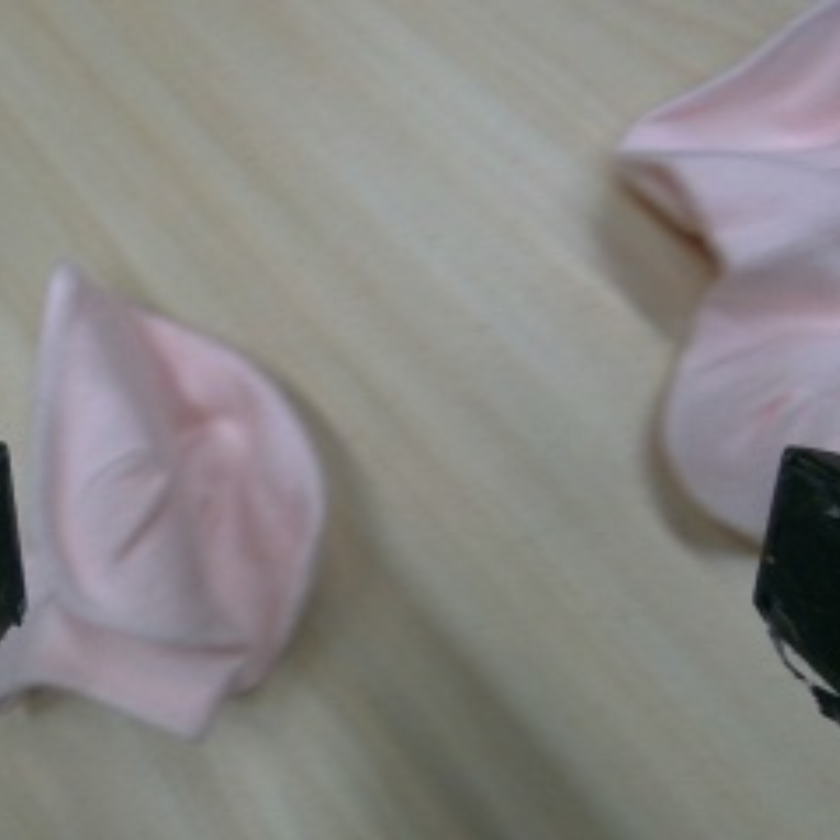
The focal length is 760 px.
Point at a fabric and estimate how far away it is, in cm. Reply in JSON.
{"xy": [173, 505], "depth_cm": 15.4}
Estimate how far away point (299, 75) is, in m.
0.215
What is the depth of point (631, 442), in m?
0.173
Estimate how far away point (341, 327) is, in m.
0.191
